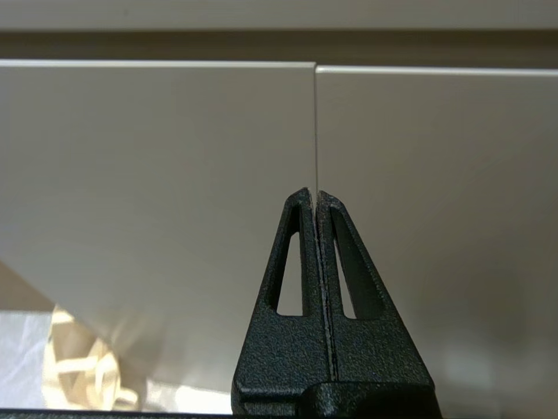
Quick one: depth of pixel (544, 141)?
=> Approximately 25.6 centimetres.
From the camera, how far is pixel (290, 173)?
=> The camera is 31.5 centimetres from pixel (290, 173).
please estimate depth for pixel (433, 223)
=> I'd estimate 33.5 centimetres.
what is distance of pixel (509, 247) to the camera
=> The camera is 34.6 centimetres from pixel (509, 247).
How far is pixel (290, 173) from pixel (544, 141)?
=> ~18.4 centimetres
